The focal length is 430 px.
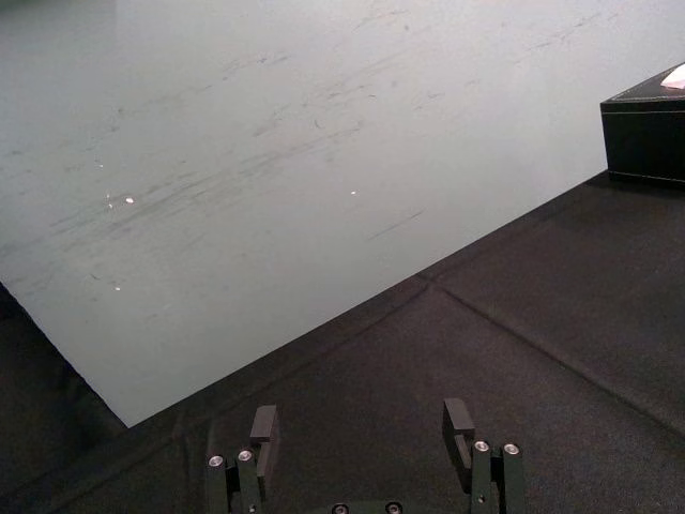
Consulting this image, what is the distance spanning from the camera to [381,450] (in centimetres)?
35.6

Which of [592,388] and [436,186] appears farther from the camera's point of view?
[436,186]

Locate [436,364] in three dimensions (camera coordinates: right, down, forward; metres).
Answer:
(0.089, 0.106, 0.420)

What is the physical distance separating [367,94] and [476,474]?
627mm

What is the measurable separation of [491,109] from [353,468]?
2.080 ft

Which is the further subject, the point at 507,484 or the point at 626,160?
the point at 626,160

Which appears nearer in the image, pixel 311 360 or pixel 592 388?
pixel 592 388

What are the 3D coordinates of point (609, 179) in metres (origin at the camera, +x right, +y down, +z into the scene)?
(0.357, -0.106, 0.571)

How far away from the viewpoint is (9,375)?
22.73 inches

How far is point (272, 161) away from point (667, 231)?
50.5 cm

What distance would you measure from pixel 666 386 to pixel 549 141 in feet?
2.104

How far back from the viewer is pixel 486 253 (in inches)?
22.28

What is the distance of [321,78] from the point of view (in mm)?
641

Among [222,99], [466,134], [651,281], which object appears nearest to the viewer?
[651,281]

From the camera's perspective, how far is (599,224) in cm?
48.6

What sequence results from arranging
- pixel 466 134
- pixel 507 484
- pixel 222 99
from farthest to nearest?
pixel 466 134 → pixel 222 99 → pixel 507 484

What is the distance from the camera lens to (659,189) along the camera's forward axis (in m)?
0.479

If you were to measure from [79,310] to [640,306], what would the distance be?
70.5cm

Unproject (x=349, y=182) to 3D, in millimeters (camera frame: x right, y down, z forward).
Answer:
(5, -123, 700)

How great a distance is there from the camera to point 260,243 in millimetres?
685

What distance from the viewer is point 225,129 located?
2.037 feet

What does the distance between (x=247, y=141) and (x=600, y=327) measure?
1.686 feet

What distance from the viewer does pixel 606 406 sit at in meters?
0.277
